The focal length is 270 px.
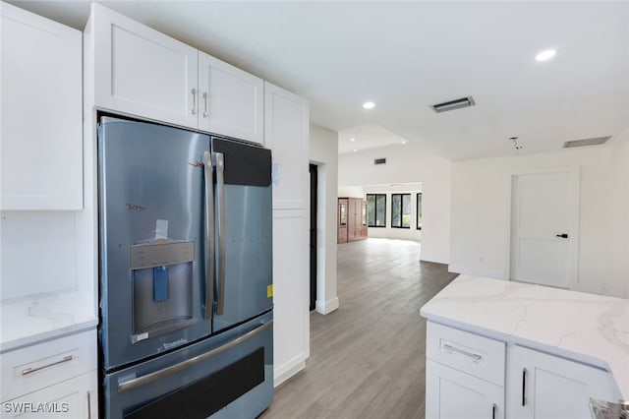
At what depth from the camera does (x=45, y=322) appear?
1.19 metres

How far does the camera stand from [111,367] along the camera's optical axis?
119cm

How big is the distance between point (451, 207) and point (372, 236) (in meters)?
6.57

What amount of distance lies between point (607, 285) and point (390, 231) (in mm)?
7900

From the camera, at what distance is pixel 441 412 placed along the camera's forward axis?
1325 millimetres

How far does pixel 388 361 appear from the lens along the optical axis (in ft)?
8.16

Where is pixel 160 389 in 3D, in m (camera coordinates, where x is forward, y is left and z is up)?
(1.32, 0.76, -0.89)

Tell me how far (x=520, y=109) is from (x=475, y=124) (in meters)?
0.55

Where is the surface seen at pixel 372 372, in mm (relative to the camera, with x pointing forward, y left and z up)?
(2324, -512, -1425)

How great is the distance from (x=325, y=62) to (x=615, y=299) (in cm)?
227

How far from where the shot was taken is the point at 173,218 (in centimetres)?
134

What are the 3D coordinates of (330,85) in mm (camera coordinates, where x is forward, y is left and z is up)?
(2207, -135, 1034)

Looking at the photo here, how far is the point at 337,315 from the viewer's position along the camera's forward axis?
352 centimetres

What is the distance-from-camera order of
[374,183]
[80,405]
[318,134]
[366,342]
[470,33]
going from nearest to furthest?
[80,405] → [470,33] → [366,342] → [318,134] → [374,183]

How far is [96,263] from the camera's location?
122cm

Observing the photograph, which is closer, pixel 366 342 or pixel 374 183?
pixel 366 342

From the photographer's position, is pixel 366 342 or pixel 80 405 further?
pixel 366 342

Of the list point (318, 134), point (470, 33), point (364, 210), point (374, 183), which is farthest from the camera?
point (364, 210)

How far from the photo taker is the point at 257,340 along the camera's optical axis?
1745mm

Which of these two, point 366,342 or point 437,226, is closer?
point 366,342

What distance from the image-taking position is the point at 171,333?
1.34m

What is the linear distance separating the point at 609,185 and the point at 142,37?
633 cm

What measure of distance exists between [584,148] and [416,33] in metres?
4.83
